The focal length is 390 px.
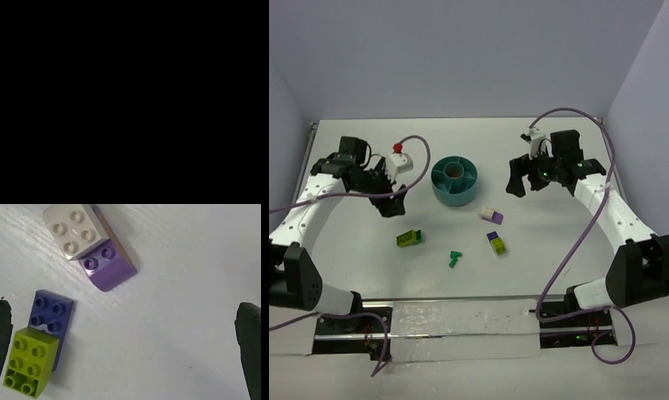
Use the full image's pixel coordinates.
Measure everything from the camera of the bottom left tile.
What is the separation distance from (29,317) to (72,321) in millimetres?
36

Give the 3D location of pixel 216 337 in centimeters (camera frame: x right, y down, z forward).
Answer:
(6.6, 2.7, 30.7)

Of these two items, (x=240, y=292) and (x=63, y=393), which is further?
(x=63, y=393)

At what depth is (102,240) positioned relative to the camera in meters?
0.28

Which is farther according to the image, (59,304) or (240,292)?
(59,304)

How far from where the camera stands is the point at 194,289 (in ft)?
1.00

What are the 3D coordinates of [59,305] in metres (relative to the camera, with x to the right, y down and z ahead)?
(-0.058, 0.002, 0.325)

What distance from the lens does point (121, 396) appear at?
33.6 cm

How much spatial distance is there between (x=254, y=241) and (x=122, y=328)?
12.4cm

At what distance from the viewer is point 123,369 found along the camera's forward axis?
0.33 meters

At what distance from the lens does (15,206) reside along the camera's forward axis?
1.095ft

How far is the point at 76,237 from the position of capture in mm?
284

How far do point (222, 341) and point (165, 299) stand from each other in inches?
2.14

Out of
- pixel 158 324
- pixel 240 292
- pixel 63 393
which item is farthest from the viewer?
pixel 63 393

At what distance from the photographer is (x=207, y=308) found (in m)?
0.30

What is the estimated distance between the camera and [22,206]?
33.2 cm

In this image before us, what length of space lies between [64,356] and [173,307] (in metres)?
0.10

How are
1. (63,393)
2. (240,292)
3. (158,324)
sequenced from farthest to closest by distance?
(63,393) > (158,324) > (240,292)

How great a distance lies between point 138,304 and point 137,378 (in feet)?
0.20

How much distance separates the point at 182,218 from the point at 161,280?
0.05 m

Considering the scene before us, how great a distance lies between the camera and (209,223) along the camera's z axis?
0.967 ft

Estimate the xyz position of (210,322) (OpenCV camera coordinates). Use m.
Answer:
(0.062, 0.015, 0.307)
